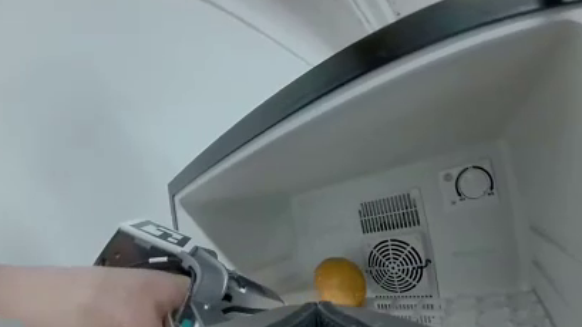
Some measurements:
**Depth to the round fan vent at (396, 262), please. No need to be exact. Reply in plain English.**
Relative to the camera, the round fan vent at (396, 262) sits at a depth of 27 cm.

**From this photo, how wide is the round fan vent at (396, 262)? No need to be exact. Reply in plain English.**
The round fan vent at (396, 262) measures 8 cm across.

